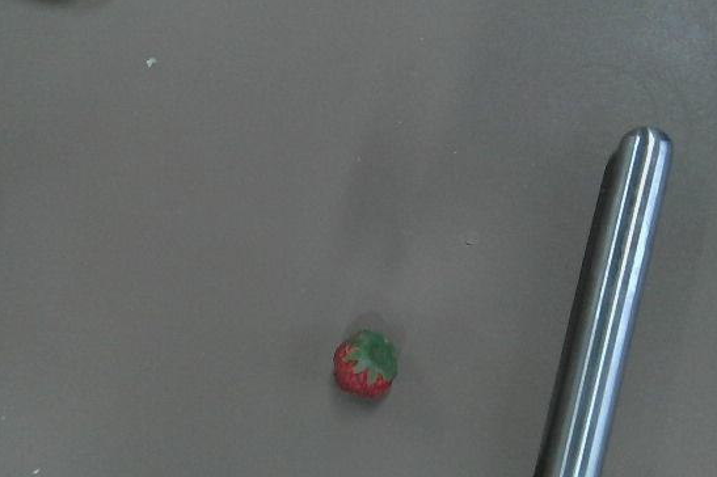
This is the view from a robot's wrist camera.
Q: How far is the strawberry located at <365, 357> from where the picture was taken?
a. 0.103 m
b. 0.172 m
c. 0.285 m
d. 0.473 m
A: c.
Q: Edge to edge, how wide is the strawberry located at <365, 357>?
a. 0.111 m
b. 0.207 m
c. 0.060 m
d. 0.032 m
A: d.
